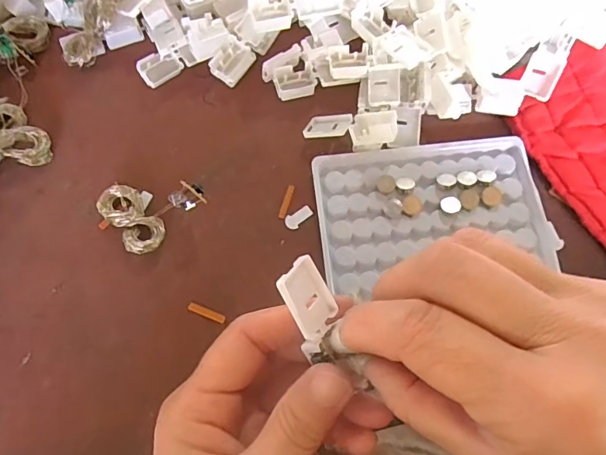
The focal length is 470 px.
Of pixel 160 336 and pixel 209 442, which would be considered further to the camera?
pixel 160 336

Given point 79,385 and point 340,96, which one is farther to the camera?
point 340,96

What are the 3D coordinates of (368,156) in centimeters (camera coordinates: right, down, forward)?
(4.1, -4.4, 29.1)

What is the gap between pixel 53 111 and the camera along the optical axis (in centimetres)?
30.5

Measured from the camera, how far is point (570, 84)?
0.302m

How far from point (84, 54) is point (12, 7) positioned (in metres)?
0.066

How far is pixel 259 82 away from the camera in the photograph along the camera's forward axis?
0.310m

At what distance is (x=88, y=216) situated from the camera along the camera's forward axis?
28.0cm

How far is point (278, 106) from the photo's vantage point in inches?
11.99

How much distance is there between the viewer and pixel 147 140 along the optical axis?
0.983 ft

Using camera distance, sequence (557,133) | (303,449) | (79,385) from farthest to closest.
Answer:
(557,133), (79,385), (303,449)

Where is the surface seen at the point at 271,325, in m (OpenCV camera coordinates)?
(-0.013, 0.040, 0.190)

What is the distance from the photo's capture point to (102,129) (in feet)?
0.987

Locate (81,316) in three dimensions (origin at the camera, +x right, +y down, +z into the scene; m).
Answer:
(-0.126, 0.051, 0.264)

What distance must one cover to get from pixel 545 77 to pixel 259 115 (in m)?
0.181

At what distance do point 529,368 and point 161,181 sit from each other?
231 millimetres

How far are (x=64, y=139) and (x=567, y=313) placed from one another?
0.958 feet

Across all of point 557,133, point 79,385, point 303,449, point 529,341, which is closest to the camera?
point 529,341

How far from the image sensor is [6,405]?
0.247m

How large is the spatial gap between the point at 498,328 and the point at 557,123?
21.3cm

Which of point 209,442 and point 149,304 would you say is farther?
point 149,304

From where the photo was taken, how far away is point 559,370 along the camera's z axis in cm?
12.0

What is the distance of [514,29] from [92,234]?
29.1cm
